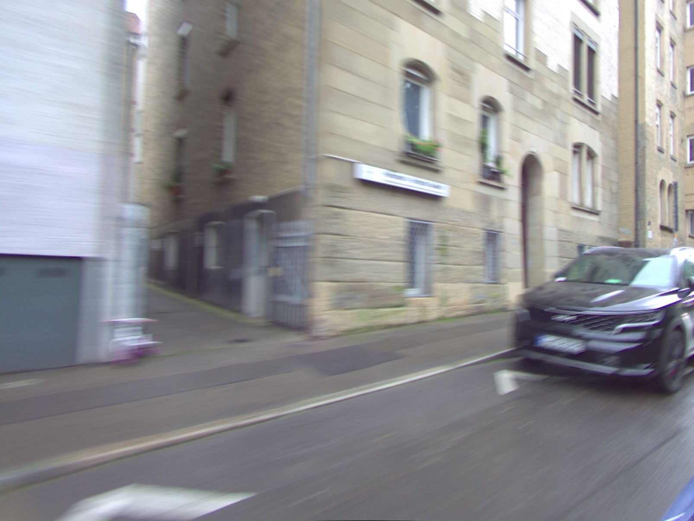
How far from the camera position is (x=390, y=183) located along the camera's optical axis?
8205 mm

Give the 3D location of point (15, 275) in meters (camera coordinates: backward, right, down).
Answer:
(-4.86, -3.59, 0.15)

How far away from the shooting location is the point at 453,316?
9.05m

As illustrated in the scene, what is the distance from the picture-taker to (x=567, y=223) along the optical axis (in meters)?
12.6

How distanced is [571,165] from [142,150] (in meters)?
16.4

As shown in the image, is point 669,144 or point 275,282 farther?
point 669,144

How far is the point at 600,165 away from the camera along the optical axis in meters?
14.2

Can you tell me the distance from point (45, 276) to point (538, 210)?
11.4 meters

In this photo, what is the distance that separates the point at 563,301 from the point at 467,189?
4995 mm

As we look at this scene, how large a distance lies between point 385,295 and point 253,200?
3731mm

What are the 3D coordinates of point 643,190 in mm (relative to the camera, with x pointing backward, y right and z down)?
(-17153, 12256, -2758)

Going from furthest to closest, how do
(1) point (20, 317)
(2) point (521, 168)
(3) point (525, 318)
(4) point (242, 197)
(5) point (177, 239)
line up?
(5) point (177, 239)
(2) point (521, 168)
(4) point (242, 197)
(3) point (525, 318)
(1) point (20, 317)

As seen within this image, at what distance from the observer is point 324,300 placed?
7.15 meters

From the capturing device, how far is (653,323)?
4.55m

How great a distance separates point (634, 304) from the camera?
468cm

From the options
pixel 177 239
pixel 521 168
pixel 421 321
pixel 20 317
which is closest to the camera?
pixel 20 317

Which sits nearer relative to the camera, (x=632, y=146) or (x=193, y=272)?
(x=193, y=272)

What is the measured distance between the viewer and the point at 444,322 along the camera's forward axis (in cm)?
834

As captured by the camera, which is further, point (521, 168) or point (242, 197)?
point (521, 168)

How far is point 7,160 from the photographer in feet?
15.7

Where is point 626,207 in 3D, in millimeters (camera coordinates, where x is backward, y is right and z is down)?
(-17656, 11862, -2160)

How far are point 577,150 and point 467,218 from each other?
6782 mm

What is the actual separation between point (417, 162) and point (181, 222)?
802 centimetres
